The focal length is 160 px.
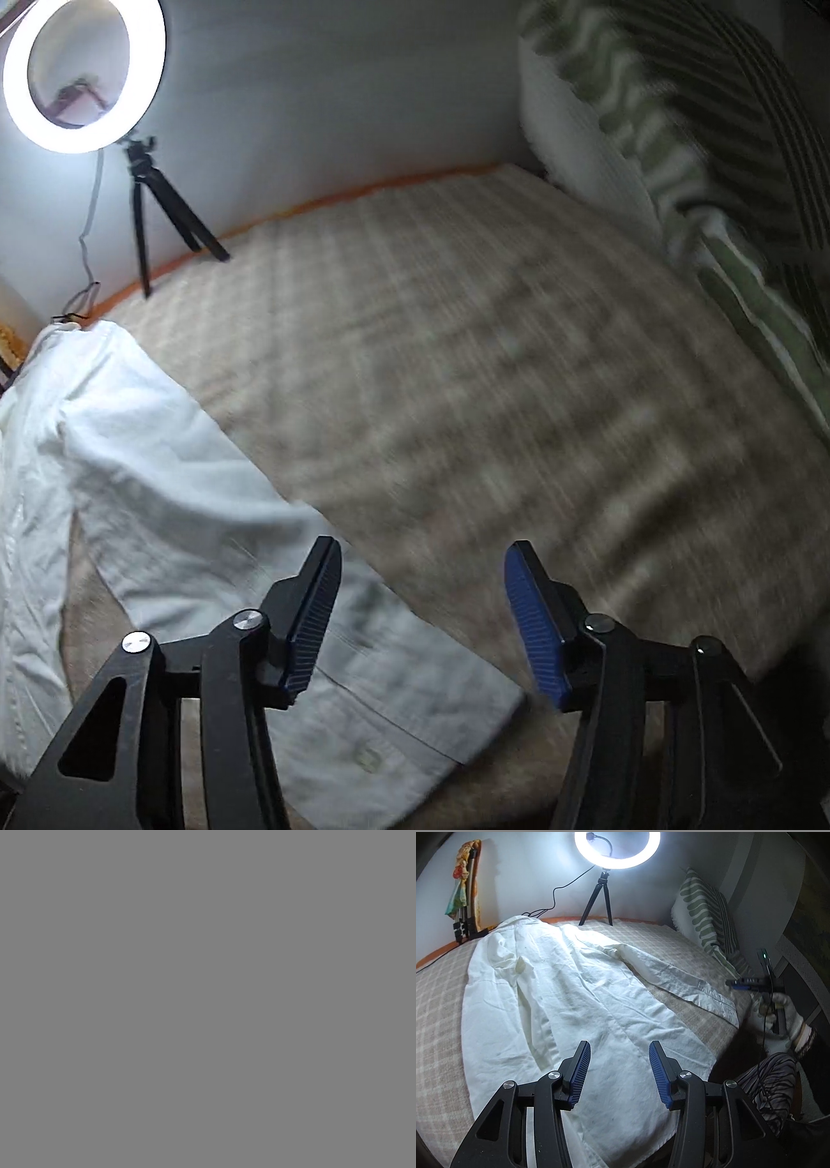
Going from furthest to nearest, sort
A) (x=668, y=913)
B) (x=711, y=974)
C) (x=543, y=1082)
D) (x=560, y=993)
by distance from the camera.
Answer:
(x=668, y=913), (x=711, y=974), (x=560, y=993), (x=543, y=1082)

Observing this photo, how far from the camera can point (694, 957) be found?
21.28 inches

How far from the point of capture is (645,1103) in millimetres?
160

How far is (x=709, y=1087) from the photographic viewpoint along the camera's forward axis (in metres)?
0.06

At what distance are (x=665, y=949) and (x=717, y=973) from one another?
0.745 feet

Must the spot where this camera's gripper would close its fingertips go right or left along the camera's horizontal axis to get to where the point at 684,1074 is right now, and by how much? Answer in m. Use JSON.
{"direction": "right", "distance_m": 0.033}

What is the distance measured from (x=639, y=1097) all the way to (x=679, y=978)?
0.911 feet

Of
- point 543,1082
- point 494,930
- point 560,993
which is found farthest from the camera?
point 494,930

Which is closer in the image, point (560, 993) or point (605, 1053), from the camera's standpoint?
point (605, 1053)

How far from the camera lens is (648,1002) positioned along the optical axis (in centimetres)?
28.1

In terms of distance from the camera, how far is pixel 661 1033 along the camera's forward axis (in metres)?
0.24

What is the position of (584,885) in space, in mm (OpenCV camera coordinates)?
(-138, -439, 460)

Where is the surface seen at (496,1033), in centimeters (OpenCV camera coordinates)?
(-16.5, 3.9, 16.1)

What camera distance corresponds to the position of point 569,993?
236 mm

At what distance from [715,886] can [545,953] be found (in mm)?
1271

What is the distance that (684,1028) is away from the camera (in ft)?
0.85

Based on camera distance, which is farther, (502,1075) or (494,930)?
(494,930)

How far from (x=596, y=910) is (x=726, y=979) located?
23.34 inches

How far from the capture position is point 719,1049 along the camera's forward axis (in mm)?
253

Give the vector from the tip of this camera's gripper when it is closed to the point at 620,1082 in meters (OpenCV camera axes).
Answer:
(0.000, 0.057, 0.040)

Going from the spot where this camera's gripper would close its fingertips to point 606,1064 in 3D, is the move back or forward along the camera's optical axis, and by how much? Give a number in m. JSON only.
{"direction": "forward", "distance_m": 0.051}

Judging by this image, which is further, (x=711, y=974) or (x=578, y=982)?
(x=711, y=974)

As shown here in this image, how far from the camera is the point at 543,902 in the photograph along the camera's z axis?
42.8 cm

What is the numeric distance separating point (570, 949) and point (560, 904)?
1.067 ft

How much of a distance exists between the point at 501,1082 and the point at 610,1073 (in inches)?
5.21

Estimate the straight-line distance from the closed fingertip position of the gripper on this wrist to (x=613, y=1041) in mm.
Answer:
78

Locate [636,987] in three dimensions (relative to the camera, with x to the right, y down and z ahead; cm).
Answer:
(3.0, -3.1, 30.2)
